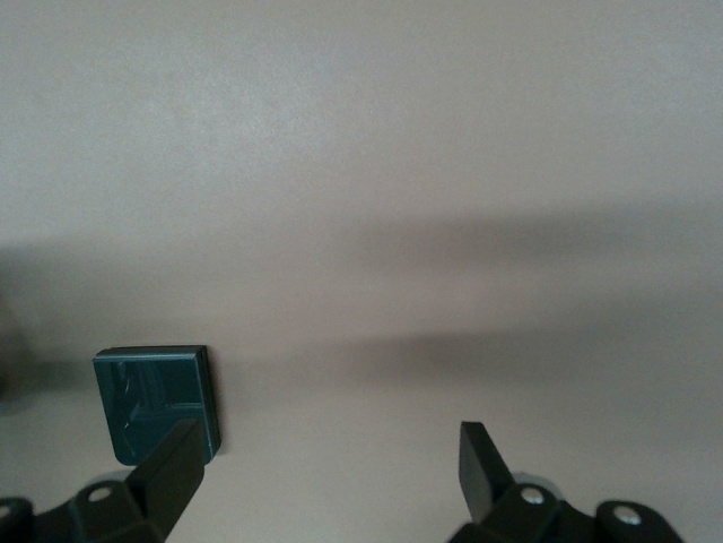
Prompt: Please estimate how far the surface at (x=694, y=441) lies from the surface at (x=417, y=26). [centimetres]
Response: ~31.6cm

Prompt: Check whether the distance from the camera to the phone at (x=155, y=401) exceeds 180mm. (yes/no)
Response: yes

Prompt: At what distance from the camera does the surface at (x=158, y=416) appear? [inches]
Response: ~11.4in

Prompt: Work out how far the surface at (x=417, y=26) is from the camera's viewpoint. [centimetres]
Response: ~23.9cm

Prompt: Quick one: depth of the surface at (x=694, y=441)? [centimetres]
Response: ~28.8cm

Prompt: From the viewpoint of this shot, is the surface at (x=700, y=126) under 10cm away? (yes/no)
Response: no

